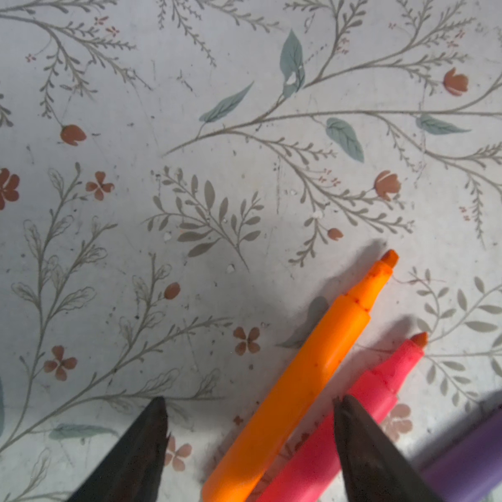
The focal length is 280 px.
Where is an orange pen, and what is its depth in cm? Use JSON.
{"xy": [249, 457], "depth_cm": 10.8}
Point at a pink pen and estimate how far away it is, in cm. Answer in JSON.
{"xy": [311, 469], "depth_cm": 10.9}
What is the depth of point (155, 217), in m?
0.126
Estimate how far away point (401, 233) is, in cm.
12.2
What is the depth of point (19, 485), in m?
0.122
